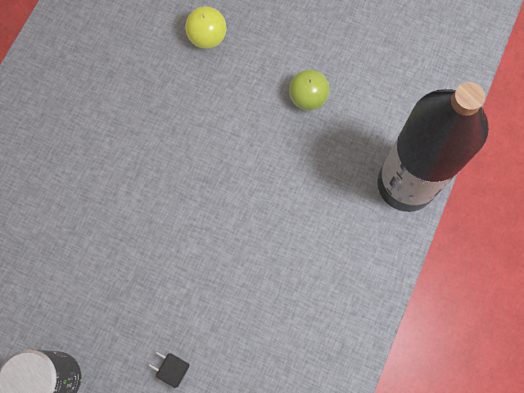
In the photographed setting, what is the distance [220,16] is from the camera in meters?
0.949

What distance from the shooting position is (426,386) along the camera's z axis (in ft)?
4.952

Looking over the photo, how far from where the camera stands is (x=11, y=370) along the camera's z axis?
2.486 feet

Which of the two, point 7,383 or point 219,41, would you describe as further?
point 219,41

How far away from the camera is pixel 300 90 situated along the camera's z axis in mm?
910

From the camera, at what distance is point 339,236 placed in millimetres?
904

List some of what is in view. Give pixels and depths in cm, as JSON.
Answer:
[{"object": "bottle", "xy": [434, 146], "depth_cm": 68.0}]

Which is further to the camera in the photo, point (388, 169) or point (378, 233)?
point (378, 233)

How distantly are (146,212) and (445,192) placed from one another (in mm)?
444

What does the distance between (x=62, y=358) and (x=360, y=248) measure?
436 millimetres

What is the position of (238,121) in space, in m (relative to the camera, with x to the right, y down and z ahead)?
(-0.036, -0.115, 0.955)

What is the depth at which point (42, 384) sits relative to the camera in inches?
29.63

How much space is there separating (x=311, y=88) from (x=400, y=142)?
205 millimetres

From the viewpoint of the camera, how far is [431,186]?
0.781 m

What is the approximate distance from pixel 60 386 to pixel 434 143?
0.538 meters

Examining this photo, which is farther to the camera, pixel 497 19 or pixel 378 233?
pixel 497 19

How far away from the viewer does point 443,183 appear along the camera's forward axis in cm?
77.9

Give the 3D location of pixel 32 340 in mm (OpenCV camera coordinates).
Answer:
(-324, 203, 875)
